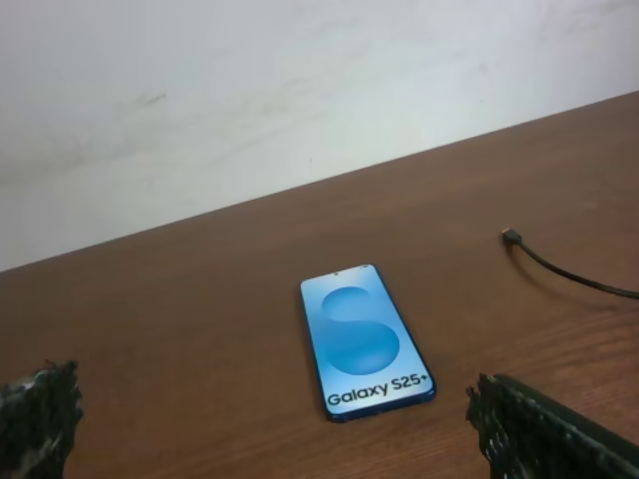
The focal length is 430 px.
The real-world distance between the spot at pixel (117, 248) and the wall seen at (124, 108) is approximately 19 centimeters.
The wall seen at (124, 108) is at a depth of 54 centimeters.
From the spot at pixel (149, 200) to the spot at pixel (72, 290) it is 16 centimeters.
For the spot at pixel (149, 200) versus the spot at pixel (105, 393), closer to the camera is the spot at pixel (105, 393).
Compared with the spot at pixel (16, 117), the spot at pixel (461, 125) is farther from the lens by 15 centimeters.
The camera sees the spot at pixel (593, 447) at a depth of 7 centimeters.
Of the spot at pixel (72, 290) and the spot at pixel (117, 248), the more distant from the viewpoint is the spot at pixel (117, 248).
